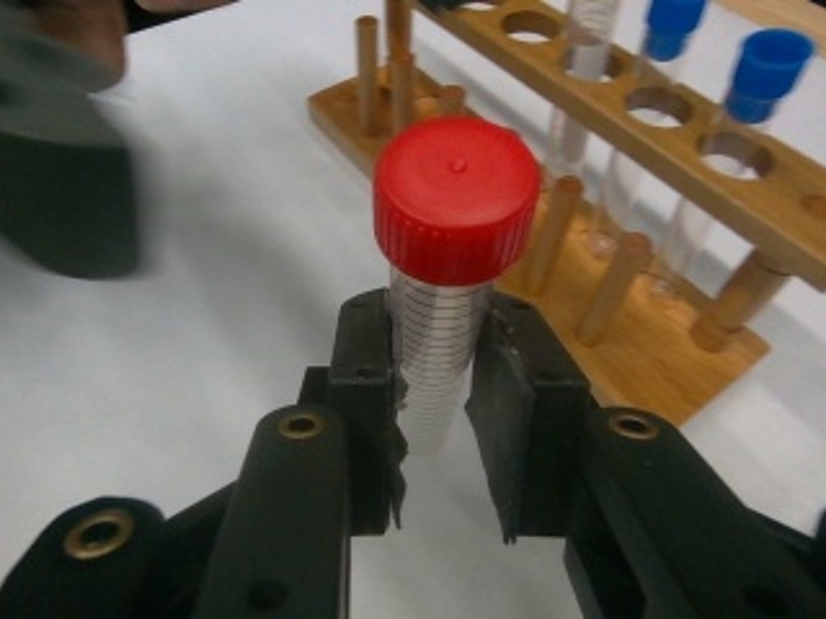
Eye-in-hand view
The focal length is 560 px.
A gripper closing on the red cap at pixel x=458, y=168 needs an opening of about 1.6 cm.
